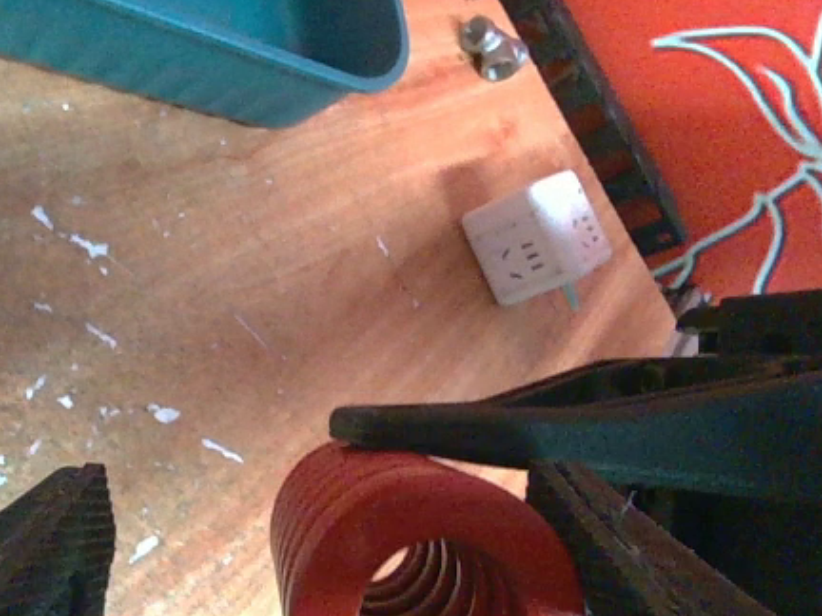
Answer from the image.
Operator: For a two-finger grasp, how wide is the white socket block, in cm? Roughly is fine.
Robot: 7 cm
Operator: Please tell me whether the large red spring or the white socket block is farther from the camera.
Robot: the white socket block
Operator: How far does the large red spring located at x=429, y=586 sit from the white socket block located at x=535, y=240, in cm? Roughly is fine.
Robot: 33 cm
